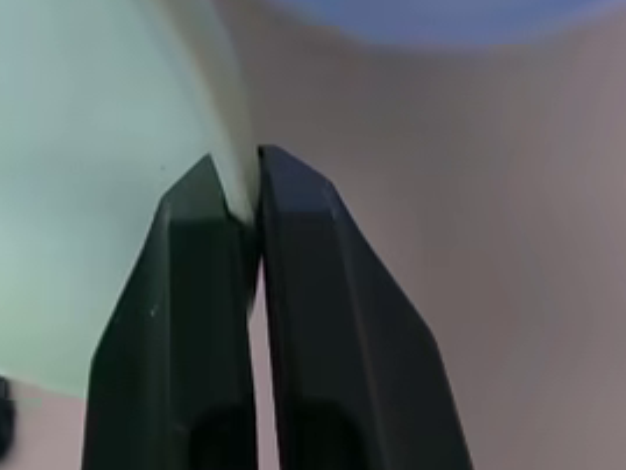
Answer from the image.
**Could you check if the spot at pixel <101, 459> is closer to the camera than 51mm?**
No

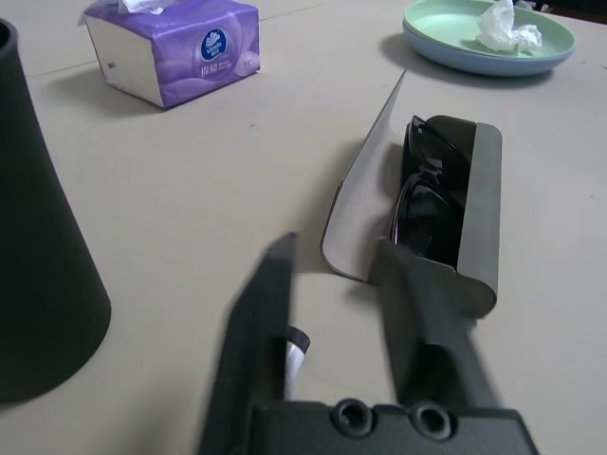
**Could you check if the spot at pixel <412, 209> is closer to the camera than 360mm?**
Yes

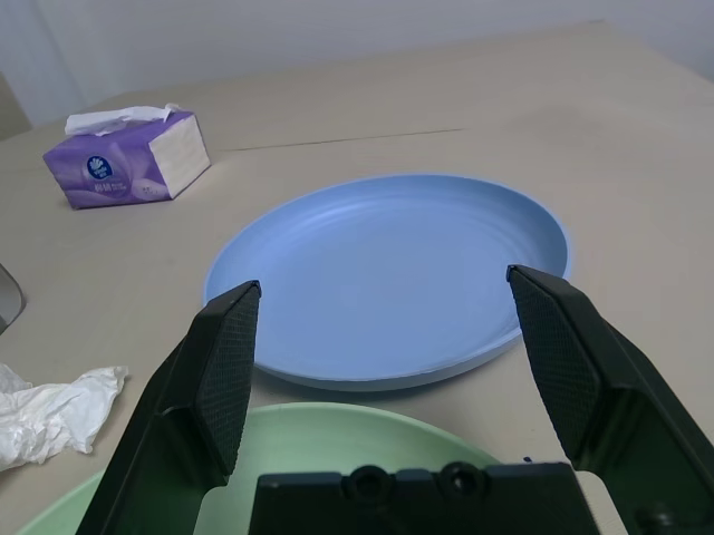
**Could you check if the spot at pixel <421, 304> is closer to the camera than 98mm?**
No

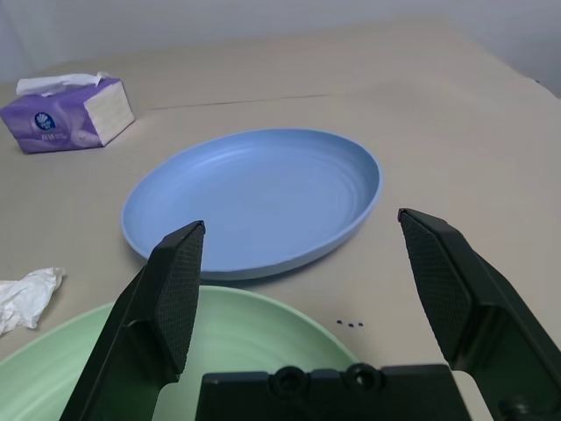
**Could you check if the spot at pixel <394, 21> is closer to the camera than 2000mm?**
Yes

